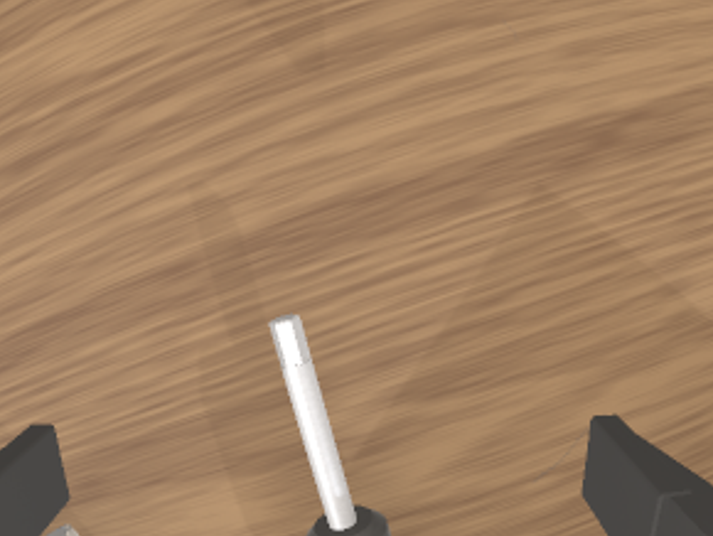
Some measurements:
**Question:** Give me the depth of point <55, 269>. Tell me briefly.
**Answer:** Looks like 138 mm.

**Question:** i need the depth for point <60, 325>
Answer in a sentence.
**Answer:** I'd say 140 mm.

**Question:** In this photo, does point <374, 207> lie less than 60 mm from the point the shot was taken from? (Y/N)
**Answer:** N

